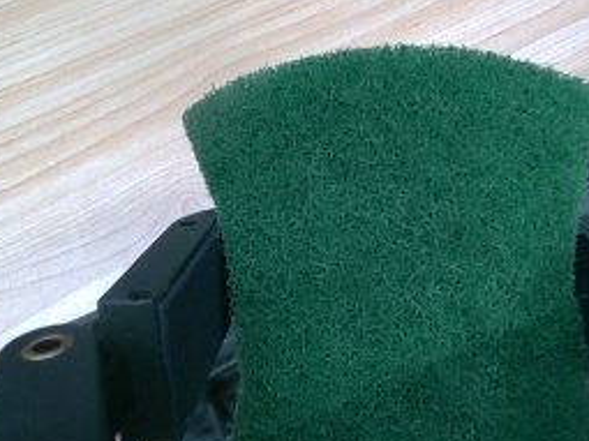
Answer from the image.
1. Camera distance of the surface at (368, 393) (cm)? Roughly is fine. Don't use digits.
Seven centimetres.
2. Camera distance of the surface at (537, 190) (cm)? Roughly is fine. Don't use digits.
Seven centimetres.
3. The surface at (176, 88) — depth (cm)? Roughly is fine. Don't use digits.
Twenty-five centimetres.
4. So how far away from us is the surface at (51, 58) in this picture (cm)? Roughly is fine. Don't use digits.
Twenty-six centimetres.
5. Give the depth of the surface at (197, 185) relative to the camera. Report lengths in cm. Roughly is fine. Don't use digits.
Twenty-four centimetres.
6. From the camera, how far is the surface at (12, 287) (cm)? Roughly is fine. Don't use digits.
Twenty-three centimetres.
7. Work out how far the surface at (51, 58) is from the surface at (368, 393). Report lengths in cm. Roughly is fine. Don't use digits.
Twenty-six centimetres.
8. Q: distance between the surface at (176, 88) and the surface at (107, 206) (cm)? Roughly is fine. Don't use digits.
Seven centimetres.
